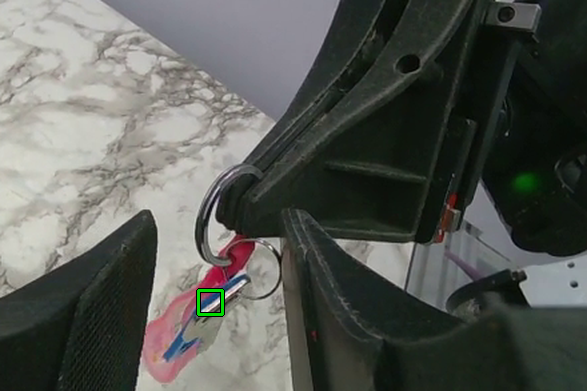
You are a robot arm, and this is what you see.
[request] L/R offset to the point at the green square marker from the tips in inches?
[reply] 0.1 left
